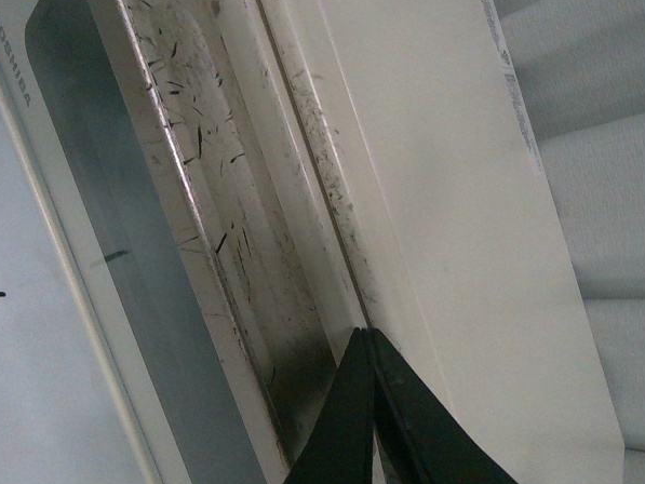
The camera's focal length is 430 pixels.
(1) camera to the handle @ (218, 192) distance pls
Solution: 3.5 in
(2) What's the camera's distance to the point at (82, 367)?
Solution: 9.2 in
(3) Find the distance between the point at (65, 475) and the camera.
Solution: 8.6 in
(4) How long would a straight line from the handle @ (218, 192) to the point at (106, 330) be?
Solution: 5.8 in
(5) Does the camera see the point at (106, 330) from a shorter distance than the point at (593, 355)? Write 1 for yes and 0 for no.
Solution: 1
(6) Guess how far the point at (334, 280) is from the lens.
Solution: 3.8 in
